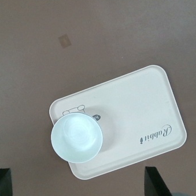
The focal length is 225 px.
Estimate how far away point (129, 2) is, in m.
0.541
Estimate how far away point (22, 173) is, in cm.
58.4
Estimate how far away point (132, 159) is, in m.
0.569
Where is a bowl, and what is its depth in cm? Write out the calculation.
Pixel: (77, 138)
Endpoints: (51, 137), (102, 137)
Apparent size = 102 - 51 = 51 px
Actual size ≈ 11.9 cm
Depth = focal length × actual size / apparent size = 225 × 11.9 / 51 = 52.5 cm
